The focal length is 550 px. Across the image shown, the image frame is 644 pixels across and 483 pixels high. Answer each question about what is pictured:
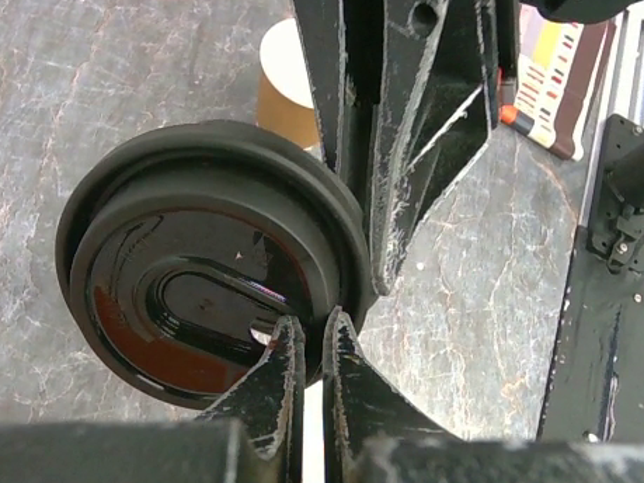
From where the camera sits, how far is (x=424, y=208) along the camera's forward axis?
0.191m

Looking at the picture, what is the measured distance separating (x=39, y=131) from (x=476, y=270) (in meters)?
0.403

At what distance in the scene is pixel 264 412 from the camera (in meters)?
0.084

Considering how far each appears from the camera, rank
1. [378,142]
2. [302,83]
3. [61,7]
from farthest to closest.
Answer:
[61,7], [302,83], [378,142]

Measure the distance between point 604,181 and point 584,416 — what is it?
0.861 feet

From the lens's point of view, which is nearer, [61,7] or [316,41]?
[316,41]

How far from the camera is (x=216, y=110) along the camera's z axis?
508 millimetres

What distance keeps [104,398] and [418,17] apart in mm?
342

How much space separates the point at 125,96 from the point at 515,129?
0.407m

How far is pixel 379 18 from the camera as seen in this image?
171 millimetres

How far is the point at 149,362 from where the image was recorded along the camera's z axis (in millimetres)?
155

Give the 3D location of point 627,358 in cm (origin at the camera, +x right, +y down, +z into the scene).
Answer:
(30.0, 11.5, 53.2)

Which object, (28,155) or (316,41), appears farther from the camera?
(28,155)

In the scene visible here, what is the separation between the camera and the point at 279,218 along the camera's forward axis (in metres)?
0.130

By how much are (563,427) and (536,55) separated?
43.5 centimetres

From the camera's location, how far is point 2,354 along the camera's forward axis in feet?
1.244

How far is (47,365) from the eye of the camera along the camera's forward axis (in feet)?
1.263

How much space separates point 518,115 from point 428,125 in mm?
469

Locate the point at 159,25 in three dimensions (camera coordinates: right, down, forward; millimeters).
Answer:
(-155, -205, 526)

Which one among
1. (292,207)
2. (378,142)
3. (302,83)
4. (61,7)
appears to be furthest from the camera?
(61,7)

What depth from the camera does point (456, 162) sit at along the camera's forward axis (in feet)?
0.657

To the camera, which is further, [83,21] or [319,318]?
[83,21]

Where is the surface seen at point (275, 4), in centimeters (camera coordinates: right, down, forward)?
(-4.8, -24.7, 57.9)
